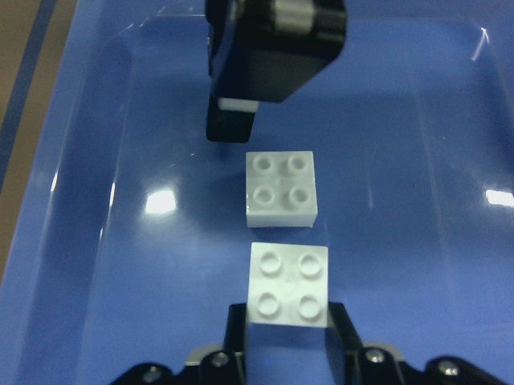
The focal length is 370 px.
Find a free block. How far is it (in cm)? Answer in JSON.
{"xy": [280, 188], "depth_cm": 16.8}
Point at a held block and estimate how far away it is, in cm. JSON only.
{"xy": [288, 285], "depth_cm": 14.8}
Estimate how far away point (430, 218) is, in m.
0.186
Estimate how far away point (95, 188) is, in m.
0.183
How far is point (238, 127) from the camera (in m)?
0.178
